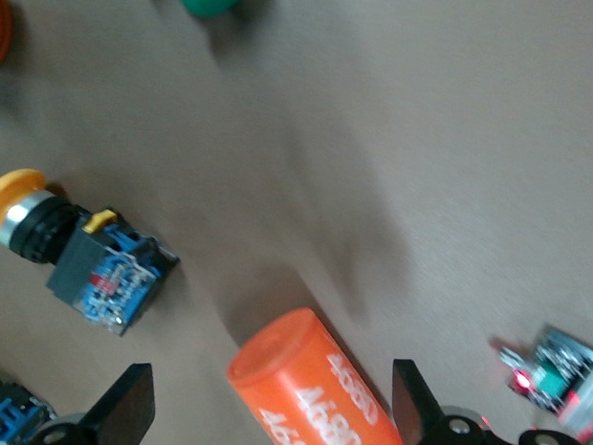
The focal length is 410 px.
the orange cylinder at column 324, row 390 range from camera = 161 mm
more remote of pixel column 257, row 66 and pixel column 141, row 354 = pixel column 141, row 354
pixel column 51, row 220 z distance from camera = 172 mm
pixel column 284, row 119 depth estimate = 178 mm
